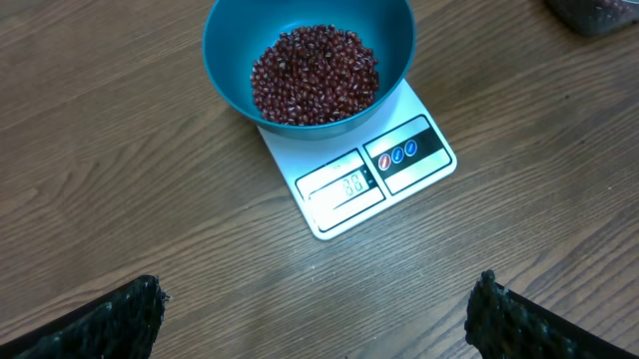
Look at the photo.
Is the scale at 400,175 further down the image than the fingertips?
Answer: No
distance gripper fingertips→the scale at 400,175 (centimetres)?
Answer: Around 22.4 centimeters
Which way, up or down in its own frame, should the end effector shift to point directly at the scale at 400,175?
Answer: Down
